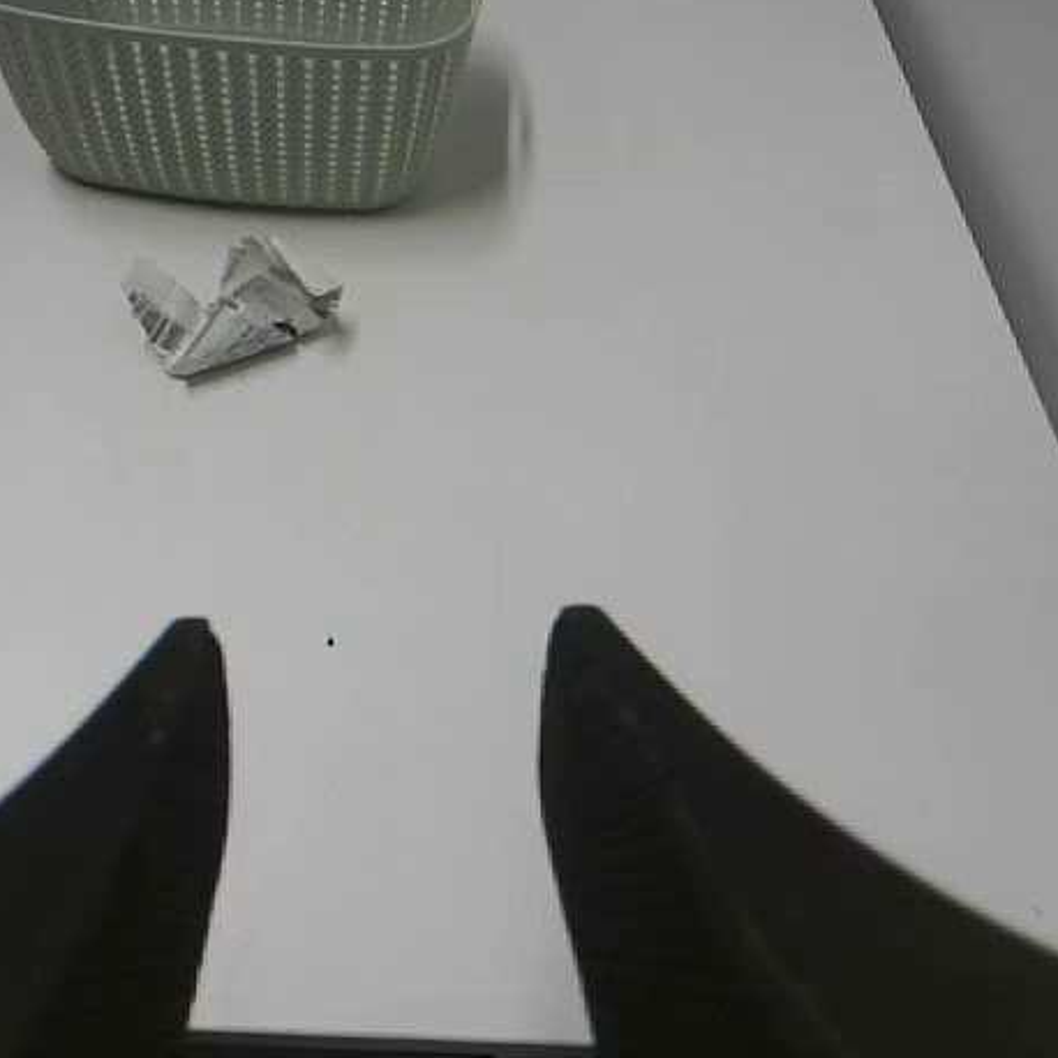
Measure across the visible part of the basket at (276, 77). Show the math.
Real size: about 18.3 cm
Edge pixels: (5, 79), (458, 79)
Apparent size = 458 - 5 = 453 px
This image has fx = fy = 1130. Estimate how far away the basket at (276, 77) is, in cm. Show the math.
Distance from the camera = focal length * real size / apparent size = 1130 * 18.3 / 453 = 45.6 cm
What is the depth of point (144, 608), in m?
0.379
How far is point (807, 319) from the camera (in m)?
0.480
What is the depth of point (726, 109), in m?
0.569
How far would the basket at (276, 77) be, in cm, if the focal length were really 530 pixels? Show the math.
Distance from the camera = focal length * real size / apparent size = 530 * 18.3 / 453 = 21.4 cm
